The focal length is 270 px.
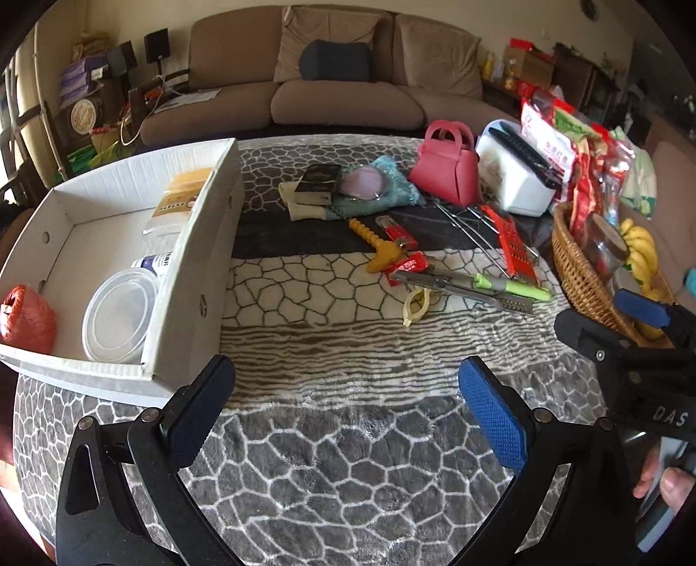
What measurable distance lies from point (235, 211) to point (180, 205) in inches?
3.07

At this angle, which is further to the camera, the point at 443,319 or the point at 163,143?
the point at 163,143

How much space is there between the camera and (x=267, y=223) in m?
0.348

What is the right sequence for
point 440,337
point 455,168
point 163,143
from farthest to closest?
point 163,143, point 455,168, point 440,337

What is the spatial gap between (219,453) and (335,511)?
105 millimetres

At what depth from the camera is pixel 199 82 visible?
1.046 metres

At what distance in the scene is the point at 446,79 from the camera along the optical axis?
1.148 metres

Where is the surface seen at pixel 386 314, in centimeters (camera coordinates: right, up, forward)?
(4.1, -3.4, 27.1)

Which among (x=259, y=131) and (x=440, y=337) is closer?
(x=440, y=337)

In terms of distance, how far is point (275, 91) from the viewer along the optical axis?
0.945 meters

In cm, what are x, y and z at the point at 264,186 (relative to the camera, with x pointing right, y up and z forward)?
(-13.3, 15.4, 40.7)

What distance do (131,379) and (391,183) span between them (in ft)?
1.311

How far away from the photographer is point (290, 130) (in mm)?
927

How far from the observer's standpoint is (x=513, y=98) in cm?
104.5

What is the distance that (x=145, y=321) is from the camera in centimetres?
14.5

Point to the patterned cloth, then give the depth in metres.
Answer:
(348,458), 0.181 metres

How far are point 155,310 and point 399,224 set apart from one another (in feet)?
1.032

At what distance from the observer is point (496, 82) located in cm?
130.9
